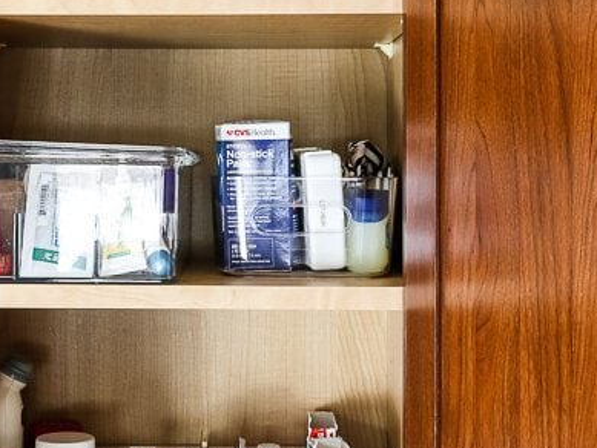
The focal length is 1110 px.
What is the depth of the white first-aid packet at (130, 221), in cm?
85.1
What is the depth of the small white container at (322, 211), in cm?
90.0
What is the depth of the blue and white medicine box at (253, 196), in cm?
90.0
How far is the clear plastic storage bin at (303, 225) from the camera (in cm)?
90.0
